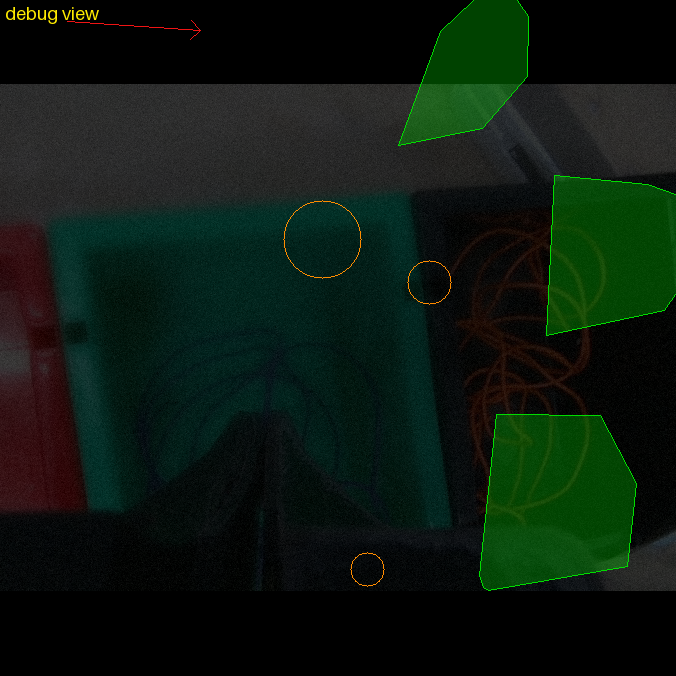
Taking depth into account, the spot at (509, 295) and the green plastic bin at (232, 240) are 16.6 cm apart.
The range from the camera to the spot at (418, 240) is 18.6 cm.
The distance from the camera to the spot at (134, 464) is 19.9 cm.
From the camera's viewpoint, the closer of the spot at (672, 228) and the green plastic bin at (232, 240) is the green plastic bin at (232, 240).
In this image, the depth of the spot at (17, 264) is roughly 14.6 cm.
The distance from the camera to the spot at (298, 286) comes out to 24.5 cm.
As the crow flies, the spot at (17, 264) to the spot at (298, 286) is 12.6 cm.
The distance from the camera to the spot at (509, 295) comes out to 28.0 cm.
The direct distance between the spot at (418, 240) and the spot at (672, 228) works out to 11.2 cm.
